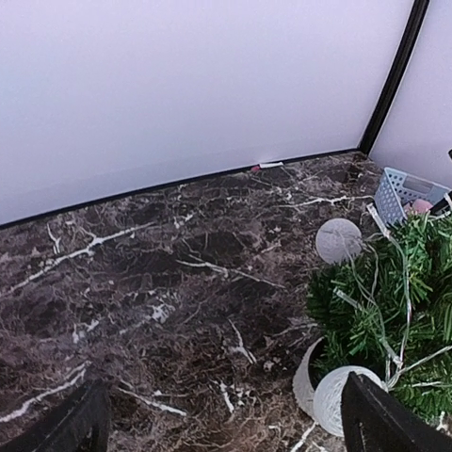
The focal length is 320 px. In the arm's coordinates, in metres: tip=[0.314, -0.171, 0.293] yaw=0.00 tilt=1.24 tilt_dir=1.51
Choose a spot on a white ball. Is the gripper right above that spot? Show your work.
White ball: pixel (338, 240)
Going straight down, the gripper lands: below the image
Gap right in the image ≈ 0.134 m
Gap up in the image ≈ 0.185 m
Image right, in the arm's axes = (cos(yaw), sin(yaw)) = (cos(0.00), sin(0.00)) = (1.000, 0.000)
Image up, in the arm's axes = (-sin(yaw), cos(yaw)) = (0.000, 1.000)
Move = gap right · image right + gap up · image up = 0.134 · (1.000, 0.000) + 0.185 · (0.000, 1.000) = (0.134, 0.185) m
Target = tip + move = (0.314, -0.171) + (0.134, 0.185) = (0.448, 0.014) m
Length of the move = √(0.134² + 0.185²) = 0.228 m
Lined up (within 0.02 m)? 0.228 ≥ 0.02, so no
